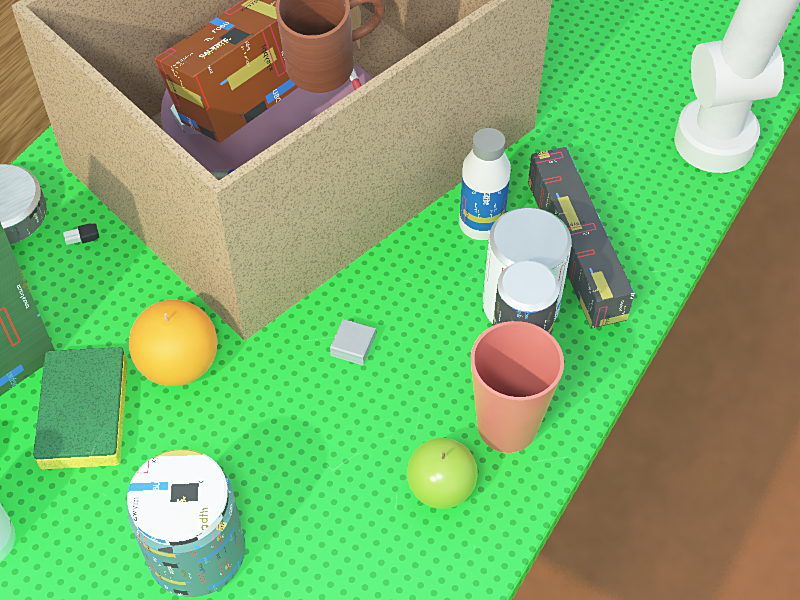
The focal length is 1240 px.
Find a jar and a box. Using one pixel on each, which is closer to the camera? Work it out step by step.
Jar: pixel (186, 522), depth: about 94.4 cm
Box: pixel (227, 70), depth: about 113.8 cm
Comparison: 94.4 < 113.8
Closer: jar
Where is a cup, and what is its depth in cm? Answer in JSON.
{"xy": [514, 373], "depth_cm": 110.3}
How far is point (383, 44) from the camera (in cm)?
140.0
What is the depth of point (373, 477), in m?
1.095
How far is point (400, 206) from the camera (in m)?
1.228
